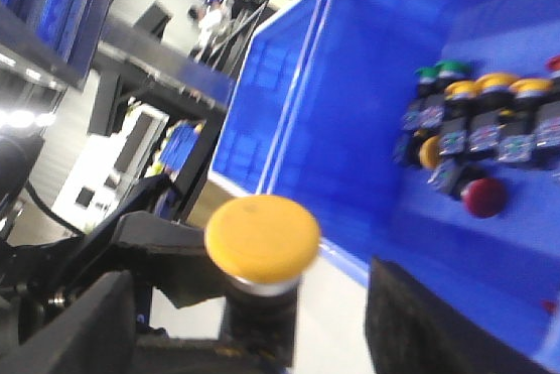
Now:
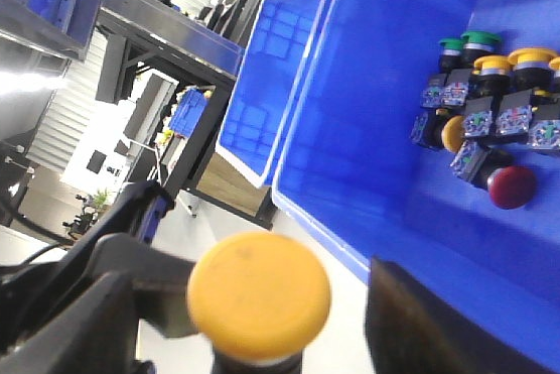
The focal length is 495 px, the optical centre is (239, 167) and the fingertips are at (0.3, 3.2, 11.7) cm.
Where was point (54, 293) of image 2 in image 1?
[84, 261]
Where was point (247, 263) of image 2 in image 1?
[253, 215]
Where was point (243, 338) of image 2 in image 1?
[252, 265]
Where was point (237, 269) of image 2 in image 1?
[245, 219]
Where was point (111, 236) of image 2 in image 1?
[132, 213]
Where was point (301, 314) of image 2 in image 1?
[298, 248]
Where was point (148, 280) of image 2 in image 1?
[166, 246]
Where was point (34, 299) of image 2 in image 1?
[67, 265]
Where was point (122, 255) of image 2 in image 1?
[143, 227]
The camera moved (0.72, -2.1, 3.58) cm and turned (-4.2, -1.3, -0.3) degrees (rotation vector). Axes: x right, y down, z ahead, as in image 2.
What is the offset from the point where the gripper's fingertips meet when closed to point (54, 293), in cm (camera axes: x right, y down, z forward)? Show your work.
Same point in image 1: (84, 261)
Lens distortion: small
Without the rotation = (84, 261) rotated by (4.2, 1.3, 0.3) degrees = (97, 223)
Parallax in y = 223 - 293 = -70 px
Pixels from centre = 223 - 167 = 56 px
Depth = (focal length × move down - pixels from centre × move ahead) / parallax = (495 × (-2.1) - 56 × 3.58) / (-70) = (-1039.5 - 200.48) / (-70) = -1239.98 / (-70) = 17.7 cm
Right of the camera = (x - centre x) × depth / focal length = (54 - 239) × 17.7 / 495 = -6.6 cm
Down from the camera = (y - centre y) × depth / focal length = (293 - 167) × 17.7 / 495 = 4.5 cm
From the fingertips = (right, down, depth) - fingertips = (-6.6, 4.5, 17.7) - (0.3, 3.2, 11.7) = (-6.9, 1.3, 6.0) cm
Would closing now pinch that exact spot? no
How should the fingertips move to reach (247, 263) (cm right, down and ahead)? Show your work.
Same point in image 1: (253, 215)
Lens distortion: small
Without the rotation = (253, 215) rotated by (4.2, 1.3, 0.3) degrees = (264, 179)
Parallax in y = 179 - 263 = -84 px
Pixels from centre = 179 - 167 = 12 px
Depth = (focal length × move down - pixels from centre × move ahead) / parallax = (495 × (-2.1) - 12 × 3.58) / (-84) = (-1039.5 - 42.96) / (-84) = -1082.46 / (-84) = 12.9 cm
Right of the camera = (x - centre x) × depth / focal length = (247 - 239) × 12.9 / 495 = 0.2 cm
Down from the camera = (y - centre y) × depth / focal length = (263 - 167) × 12.9 / 495 = 2.5 cm
From the fingertips = (right, down, depth) - fingertips = (0.2, 2.5, 12.9) - (0.3, 3.2, 11.7) = (-0.1, -0.7, 1.2) cm
Would closing now pinch that exact spot? maybe
